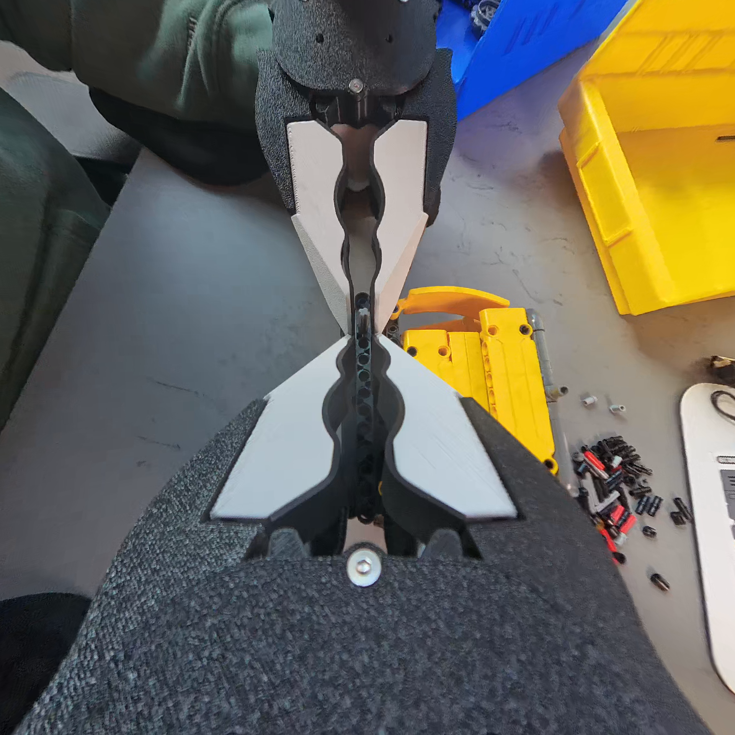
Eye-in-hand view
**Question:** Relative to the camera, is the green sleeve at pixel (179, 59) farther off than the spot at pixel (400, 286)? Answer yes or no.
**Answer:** yes

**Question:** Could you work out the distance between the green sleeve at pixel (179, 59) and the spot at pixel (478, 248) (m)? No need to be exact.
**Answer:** 0.25 m

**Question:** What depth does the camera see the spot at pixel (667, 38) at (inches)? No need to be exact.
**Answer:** 9 in

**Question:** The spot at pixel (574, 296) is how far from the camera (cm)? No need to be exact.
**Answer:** 27 cm

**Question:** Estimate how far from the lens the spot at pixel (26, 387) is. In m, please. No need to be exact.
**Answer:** 0.20 m

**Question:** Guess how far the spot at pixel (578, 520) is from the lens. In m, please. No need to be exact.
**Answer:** 0.06 m

